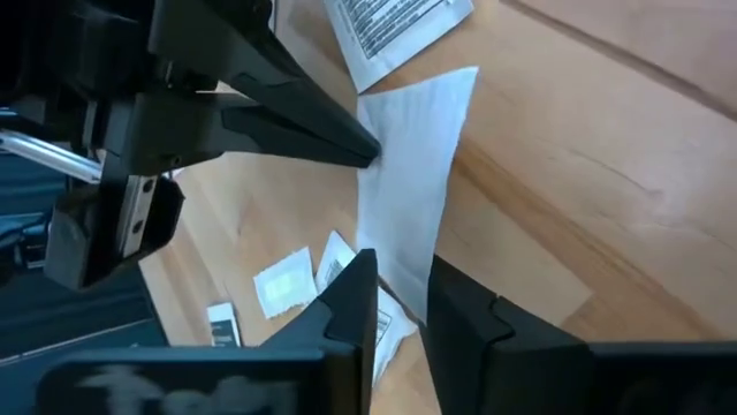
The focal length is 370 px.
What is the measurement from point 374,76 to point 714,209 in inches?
3.89

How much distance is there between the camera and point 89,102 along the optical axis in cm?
11.9

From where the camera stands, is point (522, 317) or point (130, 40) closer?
point (522, 317)

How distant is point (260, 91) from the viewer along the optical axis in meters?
0.120

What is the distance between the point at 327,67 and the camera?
14.9 cm

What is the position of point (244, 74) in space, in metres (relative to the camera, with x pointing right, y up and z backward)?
(-0.038, 0.041, -0.118)

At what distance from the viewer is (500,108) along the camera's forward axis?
0.100 meters

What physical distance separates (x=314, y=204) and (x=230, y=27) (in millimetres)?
77

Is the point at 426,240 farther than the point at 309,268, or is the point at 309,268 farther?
the point at 309,268

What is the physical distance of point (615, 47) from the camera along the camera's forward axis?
81mm

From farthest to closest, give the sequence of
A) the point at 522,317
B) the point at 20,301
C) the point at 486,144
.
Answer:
1. the point at 20,301
2. the point at 486,144
3. the point at 522,317

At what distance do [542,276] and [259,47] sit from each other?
4.21 inches

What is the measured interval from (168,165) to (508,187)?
11.2cm

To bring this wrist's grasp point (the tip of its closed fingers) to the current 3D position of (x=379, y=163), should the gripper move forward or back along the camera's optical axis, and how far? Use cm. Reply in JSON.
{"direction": "forward", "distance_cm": 2.5}

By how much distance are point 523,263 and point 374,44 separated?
3.39 inches

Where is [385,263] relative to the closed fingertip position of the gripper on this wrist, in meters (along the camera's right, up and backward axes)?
(-0.004, -0.002, -0.025)

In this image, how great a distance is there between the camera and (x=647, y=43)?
3.02 inches

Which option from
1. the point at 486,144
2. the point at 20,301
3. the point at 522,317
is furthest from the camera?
the point at 20,301

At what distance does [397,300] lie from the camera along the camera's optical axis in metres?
0.134

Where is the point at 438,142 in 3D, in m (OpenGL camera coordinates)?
(0.021, 0.019, -0.112)

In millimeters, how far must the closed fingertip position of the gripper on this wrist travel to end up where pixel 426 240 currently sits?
13

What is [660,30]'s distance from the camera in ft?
0.246

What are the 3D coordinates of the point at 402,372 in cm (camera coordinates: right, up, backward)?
(1.3, -6.2, -13.7)

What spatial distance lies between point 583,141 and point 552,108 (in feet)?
0.036

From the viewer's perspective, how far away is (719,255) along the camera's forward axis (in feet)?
0.237

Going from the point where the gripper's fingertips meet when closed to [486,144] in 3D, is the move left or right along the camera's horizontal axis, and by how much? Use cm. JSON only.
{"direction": "right", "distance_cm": 2.3}

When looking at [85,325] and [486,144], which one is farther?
[85,325]
